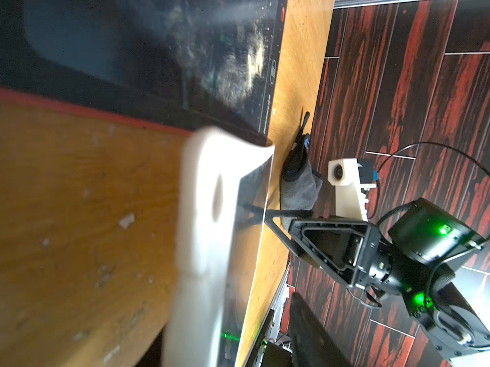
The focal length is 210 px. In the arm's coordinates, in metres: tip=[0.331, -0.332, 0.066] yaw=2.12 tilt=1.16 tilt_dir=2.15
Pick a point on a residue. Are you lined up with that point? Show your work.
Residue: at (128, 219)
Spot straight below the gripper: (155, 266)
Gap right in the picture ≈ -0.008 m
Gap up in the picture ≈ 0.034 m
Picture right, in the arm's axes = (cos(yaw), sin(yaw)) = (cos(2.12), sin(2.12)) = (-0.522, 0.853)
Picture up, in the arm's axes = (-sin(yaw), cos(yaw)) = (-0.853, -0.522)
Move = gap right × picture right + gap up × picture up = -0.008 × (-0.522, 0.853) + 0.034 × (-0.853, -0.522) = (-0.025, -0.025) m
Target = tip + move = (0.331, -0.332) + (-0.025, -0.025) = (0.306, -0.357) m
Length of the move = √((-0.025)² + (-0.025)²) = 0.035 m
Lined up (within 0.02 m)? 0.035 ≥ 0.02, so no
